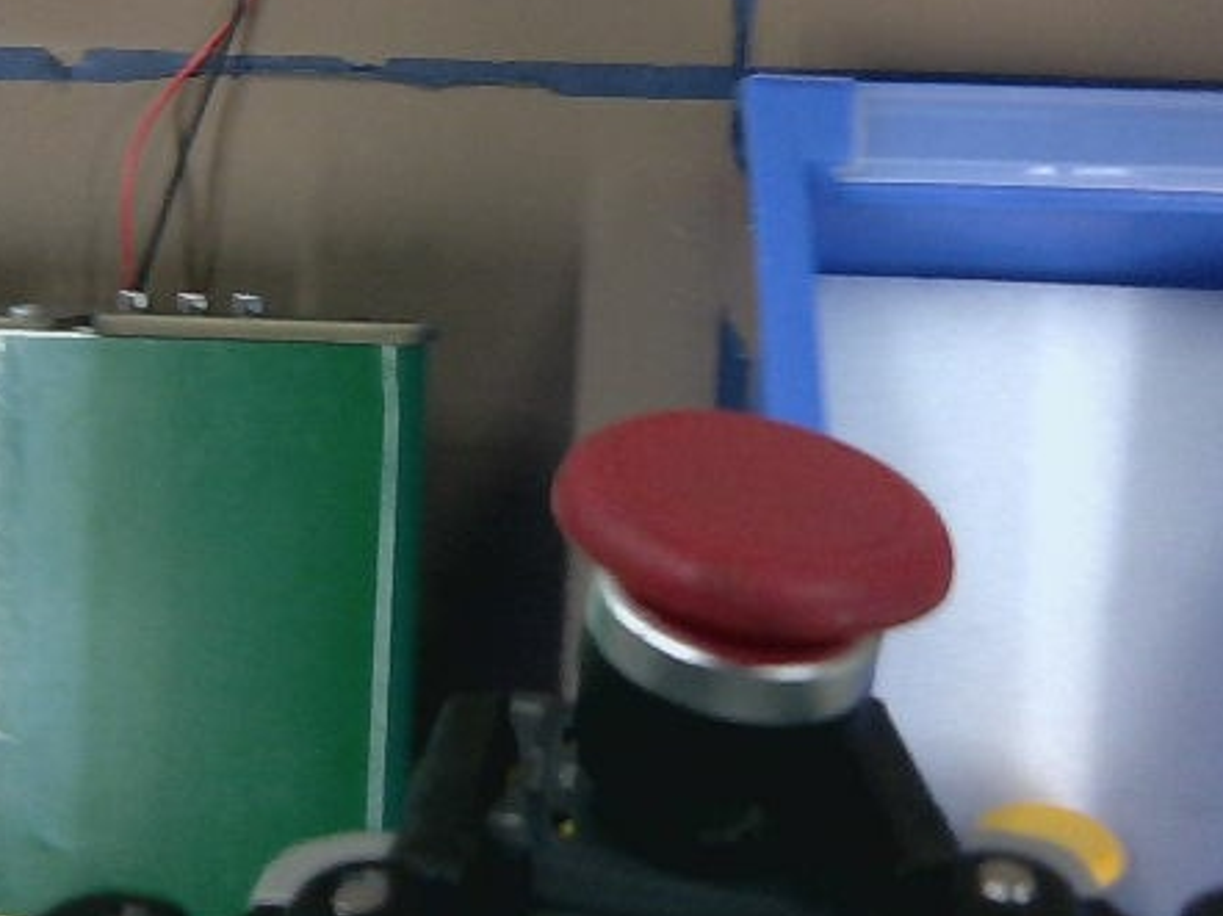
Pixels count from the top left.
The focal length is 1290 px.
After a 180-degree roll of the camera about its lens axis, is the yellow button located at (1072, 834) pictured to the left or right of the red button located at (765, 538)?
left
Assuming they are the same real size, which would fill more of this camera's frame, the red button located at (765, 538) or the yellow button located at (1072, 834)?
the red button
Sliding the red button located at (765, 538) away from the yellow button located at (1072, 834)? Push it left or right, as the camera sees it?
left
If a depth map placed the yellow button located at (1072, 834) at the distance where the red button located at (765, 538) really is, would the mapped distance for the yellow button located at (1072, 834) be too low or too high?
too low
If this photo were flipped upside down, would the yellow button located at (1072, 834) appear above the red button located at (765, 538)?
yes
